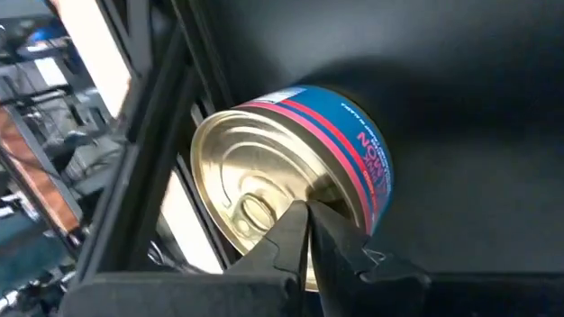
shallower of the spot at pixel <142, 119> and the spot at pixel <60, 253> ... spot at pixel <142, 119>
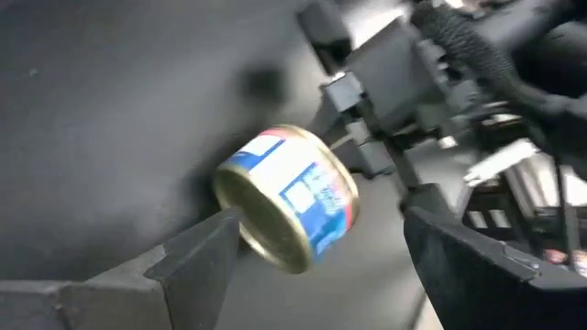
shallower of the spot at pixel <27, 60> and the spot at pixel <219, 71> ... spot at pixel <27, 60>
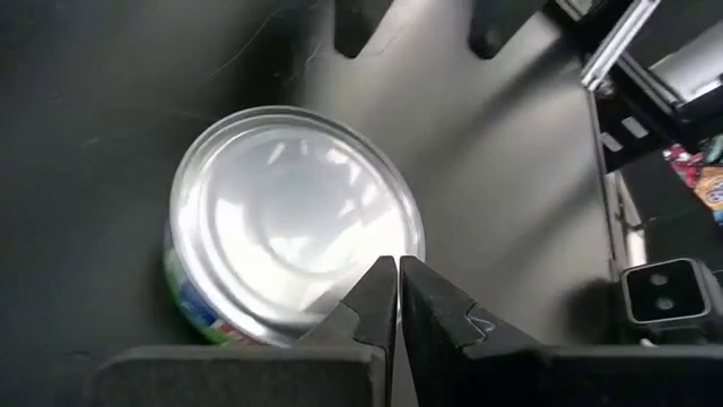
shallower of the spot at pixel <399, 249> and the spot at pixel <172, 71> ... spot at pixel <399, 249>
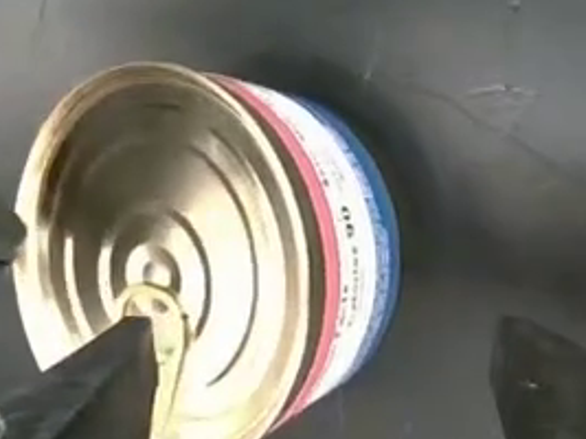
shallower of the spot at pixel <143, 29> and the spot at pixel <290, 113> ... spot at pixel <290, 113>
